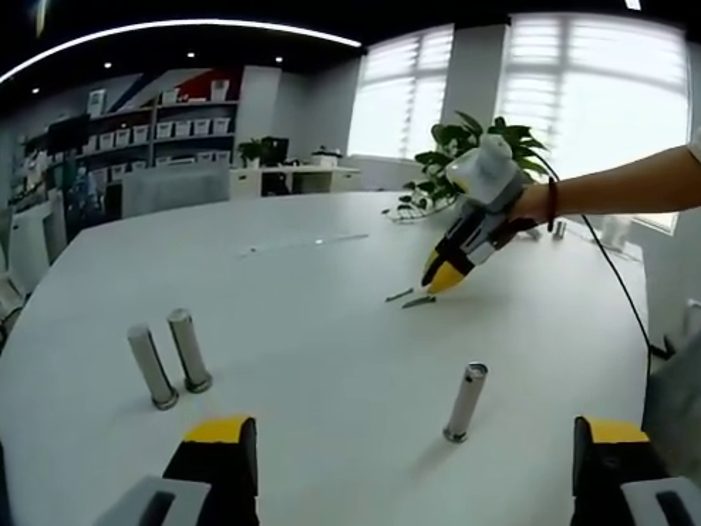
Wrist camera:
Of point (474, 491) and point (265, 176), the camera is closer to point (474, 491).
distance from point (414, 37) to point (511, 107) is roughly 1.8 m
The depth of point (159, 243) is 0.6 m.
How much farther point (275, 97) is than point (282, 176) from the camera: 0.8 m.
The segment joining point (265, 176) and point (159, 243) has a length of 3.4 m.
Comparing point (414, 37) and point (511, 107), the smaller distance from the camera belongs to point (511, 107).
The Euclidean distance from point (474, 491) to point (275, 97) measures 5.8 m.
